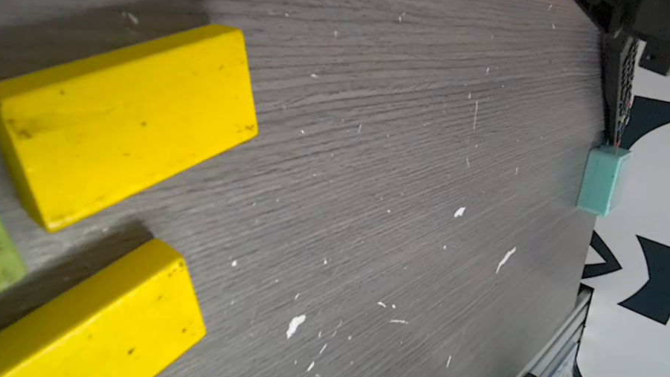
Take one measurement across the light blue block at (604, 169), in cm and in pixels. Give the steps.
Physical size ~ 6.6 cm
Opposite edges: (593, 212), (611, 146)
Apparent size = sqrt((611 - 593)**2 + (212 - 146)**2) = 68 px
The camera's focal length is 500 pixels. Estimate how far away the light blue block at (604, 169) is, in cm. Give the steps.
Distance = focal length * physical size / apparent size = 500 * 6.6 / 68 = 48.5 cm
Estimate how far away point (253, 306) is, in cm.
18.8
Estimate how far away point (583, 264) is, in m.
0.633
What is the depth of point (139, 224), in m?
0.143
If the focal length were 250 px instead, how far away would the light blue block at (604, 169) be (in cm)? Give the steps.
Distance = focal length * physical size / apparent size = 250 * 6.6 / 68 = 24.3 cm
